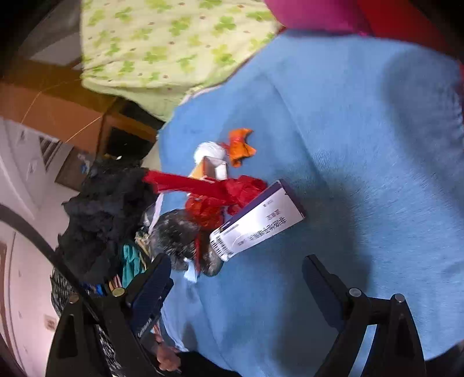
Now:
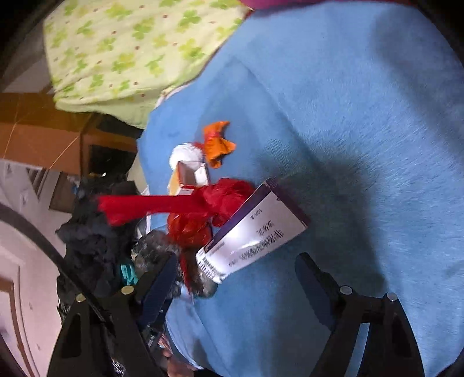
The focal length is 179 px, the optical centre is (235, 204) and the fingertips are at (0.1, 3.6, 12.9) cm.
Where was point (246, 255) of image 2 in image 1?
[254, 236]
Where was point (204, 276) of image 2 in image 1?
[213, 254]
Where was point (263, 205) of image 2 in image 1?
[274, 197]
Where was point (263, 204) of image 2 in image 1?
[274, 196]
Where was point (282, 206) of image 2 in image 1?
[288, 199]
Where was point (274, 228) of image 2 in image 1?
[280, 215]
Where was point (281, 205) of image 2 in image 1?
[287, 198]
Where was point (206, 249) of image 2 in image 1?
[221, 229]
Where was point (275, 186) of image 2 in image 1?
[285, 185]
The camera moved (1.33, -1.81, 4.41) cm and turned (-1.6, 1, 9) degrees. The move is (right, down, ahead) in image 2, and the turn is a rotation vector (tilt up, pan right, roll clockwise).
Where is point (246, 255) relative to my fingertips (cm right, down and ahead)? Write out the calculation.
Same point in image 1: (254, 236)
Lens distortion: small
With the camera's turn undone = (254, 236) rotated by (1.6, -1, -9) degrees = (255, 228)
Shift in y = 228 - 255 = -27 px
Pixels from centre = 228 - 204 = 24 px
Depth = (focal length · move down - pixels from centre · move ahead) / shift = (179 · (-1.81) - 24 · 4.41) / (-27) = (-323.99 - 105.84) / (-27) = -429.83 / (-27) = 15.9 cm
Right of the camera ≈ 1.0 cm
Down from the camera ≈ 4.7 cm
Offset = (right, down, depth) - fingertips = (1.0, 4.7, 15.9) - (0.1, 3.6, 12.9) = (0.9, 1.1, 3.0) cm
Between the fingers? no
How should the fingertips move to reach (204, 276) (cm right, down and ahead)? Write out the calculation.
Same point in image 1: (213, 254)
Lens distortion: too large to triangulate
Depth by eye ≈ 19.5 cm
Right of the camera ≈ -3.6 cm
Down from the camera ≈ 8.4 cm
Offset = (right, down, depth) - fingertips = (-3.6, 8.4, 19.5) - (0.1, 3.6, 12.9) = (-3.7, 4.8, 6.6) cm
Between the fingers? no
